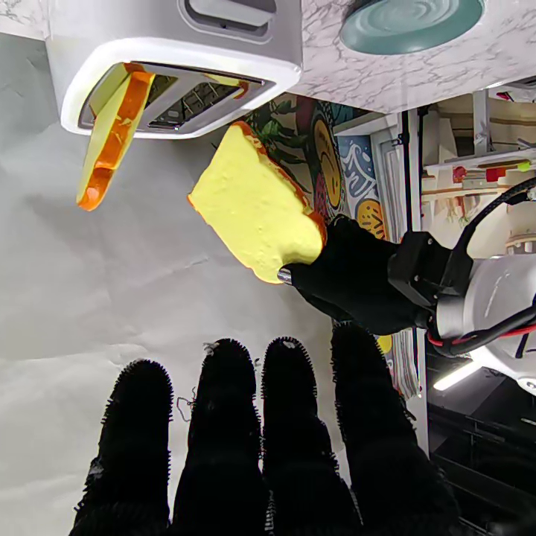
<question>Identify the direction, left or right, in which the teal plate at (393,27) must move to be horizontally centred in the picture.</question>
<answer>left</answer>
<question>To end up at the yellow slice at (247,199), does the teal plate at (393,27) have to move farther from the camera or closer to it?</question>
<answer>closer</answer>
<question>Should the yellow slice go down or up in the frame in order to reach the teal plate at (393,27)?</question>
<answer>up</answer>
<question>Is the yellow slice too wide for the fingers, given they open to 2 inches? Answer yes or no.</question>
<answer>yes</answer>
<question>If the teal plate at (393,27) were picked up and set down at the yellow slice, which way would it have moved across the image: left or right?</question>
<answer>left</answer>
